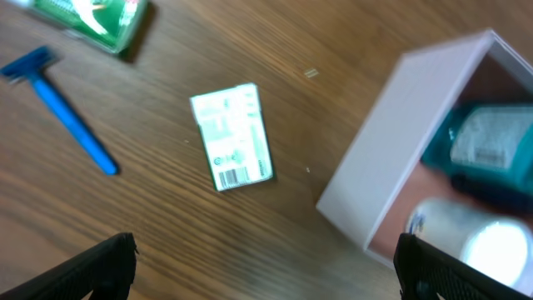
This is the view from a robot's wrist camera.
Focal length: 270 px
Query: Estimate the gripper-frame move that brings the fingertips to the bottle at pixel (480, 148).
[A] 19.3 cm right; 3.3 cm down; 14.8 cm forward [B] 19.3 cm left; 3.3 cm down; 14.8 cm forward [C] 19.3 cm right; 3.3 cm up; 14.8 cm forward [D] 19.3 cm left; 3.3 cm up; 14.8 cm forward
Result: [A] 19.3 cm right; 3.3 cm down; 14.8 cm forward
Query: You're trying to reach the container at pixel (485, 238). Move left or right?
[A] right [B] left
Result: [A] right
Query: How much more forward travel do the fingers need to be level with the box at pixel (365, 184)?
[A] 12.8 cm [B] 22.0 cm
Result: [A] 12.8 cm
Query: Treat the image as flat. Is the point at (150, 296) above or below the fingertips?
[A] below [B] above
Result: [A] below
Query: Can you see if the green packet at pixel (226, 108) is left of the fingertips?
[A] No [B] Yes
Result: [B] Yes
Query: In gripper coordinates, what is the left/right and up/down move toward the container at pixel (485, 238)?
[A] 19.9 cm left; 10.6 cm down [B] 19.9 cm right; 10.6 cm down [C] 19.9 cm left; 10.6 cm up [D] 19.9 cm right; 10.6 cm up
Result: [B] 19.9 cm right; 10.6 cm down
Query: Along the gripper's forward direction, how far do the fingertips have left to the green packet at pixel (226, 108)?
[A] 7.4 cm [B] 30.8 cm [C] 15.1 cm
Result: [C] 15.1 cm
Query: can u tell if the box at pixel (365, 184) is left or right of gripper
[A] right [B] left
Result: [A] right
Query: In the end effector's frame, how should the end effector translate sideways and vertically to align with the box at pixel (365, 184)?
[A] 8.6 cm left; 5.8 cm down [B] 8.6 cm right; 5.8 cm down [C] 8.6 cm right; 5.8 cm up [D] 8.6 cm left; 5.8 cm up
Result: [B] 8.6 cm right; 5.8 cm down
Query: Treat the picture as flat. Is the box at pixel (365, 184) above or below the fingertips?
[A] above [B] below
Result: [A] above
